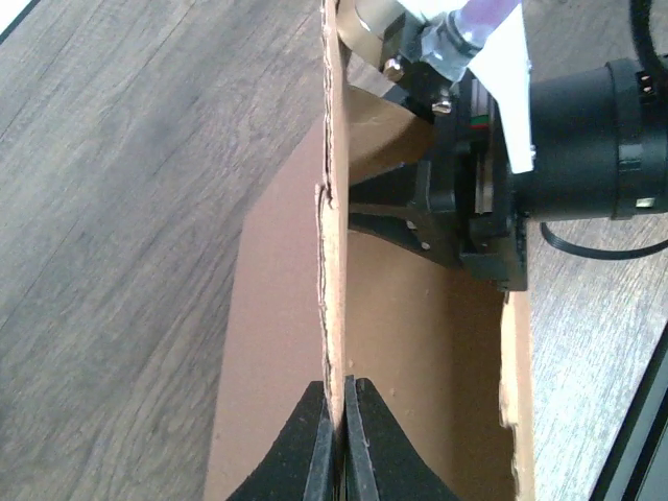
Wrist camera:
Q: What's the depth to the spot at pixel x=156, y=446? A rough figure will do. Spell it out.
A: thirty-two centimetres
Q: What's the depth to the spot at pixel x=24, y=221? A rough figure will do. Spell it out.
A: thirty-nine centimetres
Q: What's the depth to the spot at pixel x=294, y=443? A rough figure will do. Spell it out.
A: six centimetres
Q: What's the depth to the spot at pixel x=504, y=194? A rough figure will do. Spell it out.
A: fourteen centimetres
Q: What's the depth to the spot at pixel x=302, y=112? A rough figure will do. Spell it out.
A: thirty-nine centimetres
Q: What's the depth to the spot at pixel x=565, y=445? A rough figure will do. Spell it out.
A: twenty-nine centimetres
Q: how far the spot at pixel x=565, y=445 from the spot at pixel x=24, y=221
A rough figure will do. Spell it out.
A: fifty centimetres
